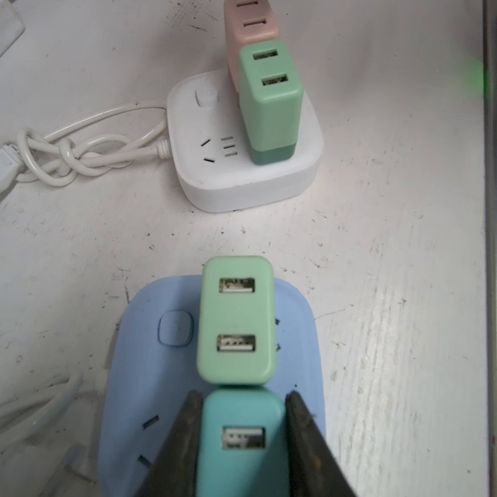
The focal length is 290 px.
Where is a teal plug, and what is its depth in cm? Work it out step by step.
Position in the image: (242, 467)
Edge pixels: (199, 444), (286, 444)
Size in the image = 286 - 199 = 87 px
Physical size ~ 2.1 cm
Depth = focal length * physical size / size in the image = 290 * 2.1 / 87 = 7.0 cm
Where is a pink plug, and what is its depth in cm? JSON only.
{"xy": [251, 24], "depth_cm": 15.9}
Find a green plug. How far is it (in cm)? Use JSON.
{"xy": [271, 90], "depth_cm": 13.7}
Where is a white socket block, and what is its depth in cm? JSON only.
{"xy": [225, 184], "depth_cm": 17.3}
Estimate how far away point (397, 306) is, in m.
0.170
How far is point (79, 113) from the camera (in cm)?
24.1
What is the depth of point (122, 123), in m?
0.234
